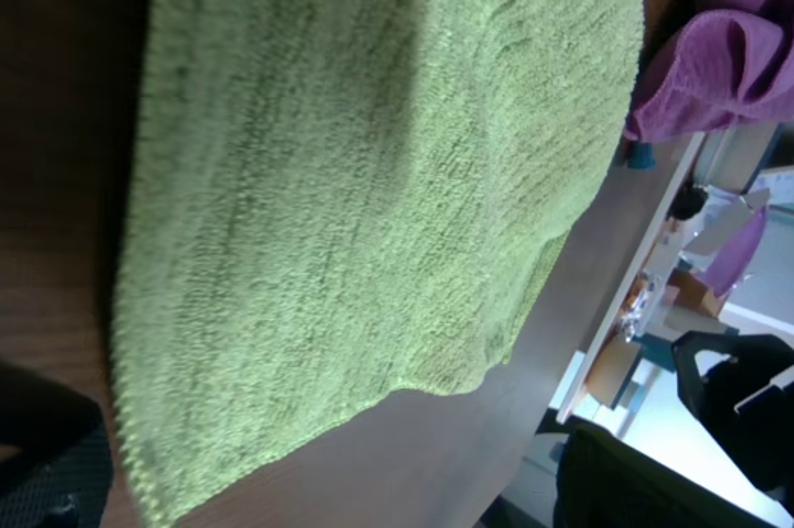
Which side edge of the frame is the purple cloth near 724,78 closest to: left or right?
[A] right [B] left
Answer: A
Would taping a card over the left half of the image leave the purple cloth near 724,78 mostly uncovered?
[A] no [B] yes
Answer: B
